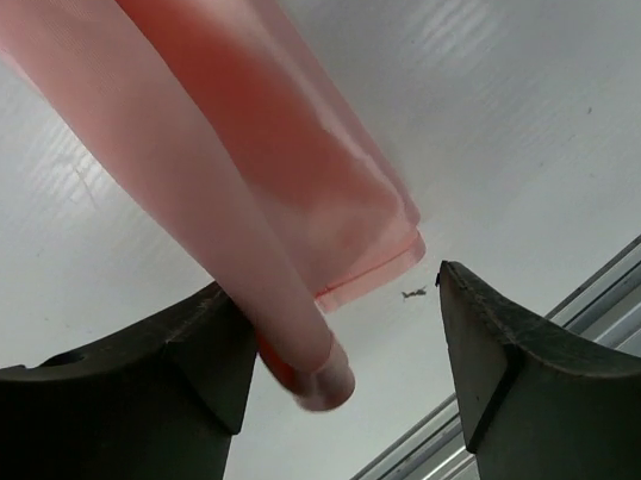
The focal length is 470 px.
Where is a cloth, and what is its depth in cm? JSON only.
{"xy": [261, 157], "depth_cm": 17.7}
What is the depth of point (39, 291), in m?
0.195
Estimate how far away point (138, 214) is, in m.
0.187
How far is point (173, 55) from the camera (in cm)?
15.5
